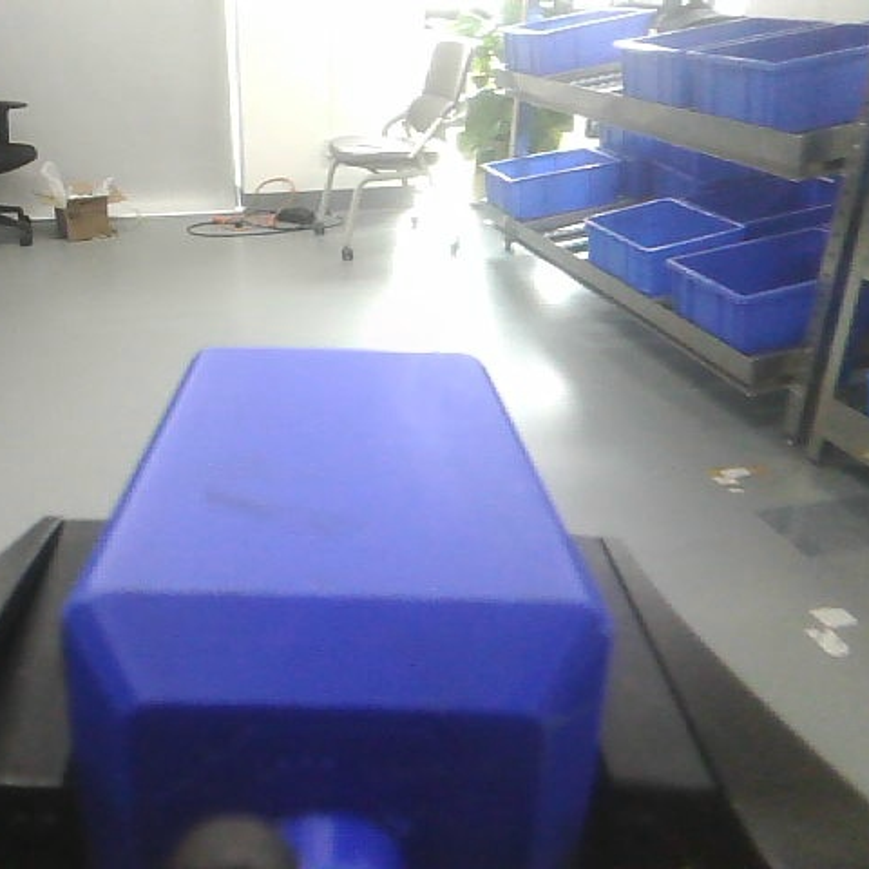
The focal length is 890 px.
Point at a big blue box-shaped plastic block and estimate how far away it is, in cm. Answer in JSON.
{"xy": [337, 611], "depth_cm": 7.2}
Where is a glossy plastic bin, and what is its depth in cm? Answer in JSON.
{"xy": [620, 236], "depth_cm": 267.5}
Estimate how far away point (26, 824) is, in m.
0.07
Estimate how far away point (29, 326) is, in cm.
305.5
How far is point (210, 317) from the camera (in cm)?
311.9
